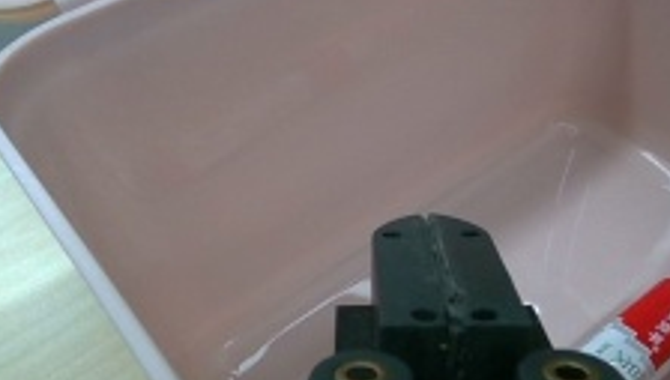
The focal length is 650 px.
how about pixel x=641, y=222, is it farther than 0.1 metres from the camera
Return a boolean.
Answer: true
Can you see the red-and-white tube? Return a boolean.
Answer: true
